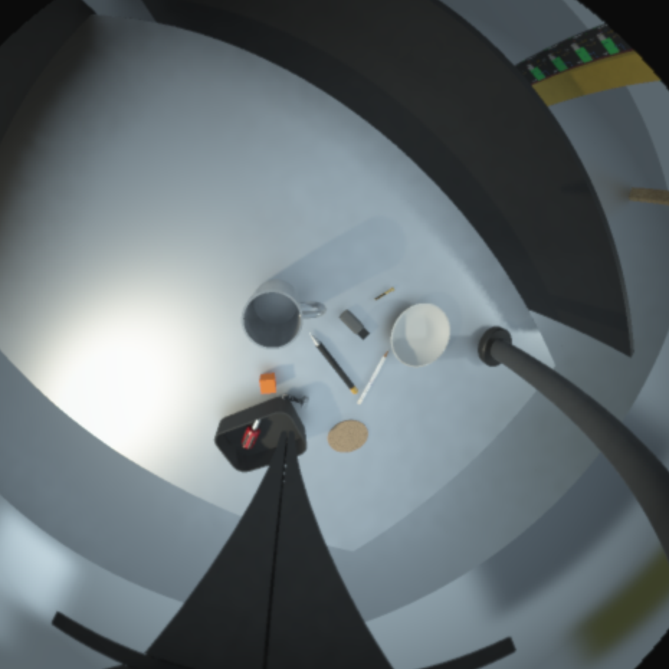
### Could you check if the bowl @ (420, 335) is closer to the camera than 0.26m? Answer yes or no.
No

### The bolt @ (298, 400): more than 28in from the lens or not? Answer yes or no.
No

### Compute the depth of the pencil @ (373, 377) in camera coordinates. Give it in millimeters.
~512mm

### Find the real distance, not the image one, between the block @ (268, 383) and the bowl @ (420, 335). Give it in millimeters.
~292mm

